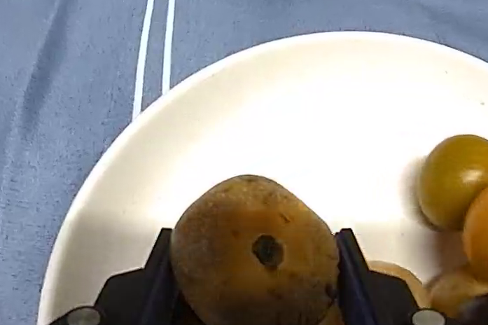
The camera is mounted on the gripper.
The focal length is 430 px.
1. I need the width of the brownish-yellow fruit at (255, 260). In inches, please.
Approx. 1.7 in.
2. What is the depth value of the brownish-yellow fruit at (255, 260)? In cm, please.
Approx. 10.2 cm.
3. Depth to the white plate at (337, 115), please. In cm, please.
Approx. 18.5 cm.
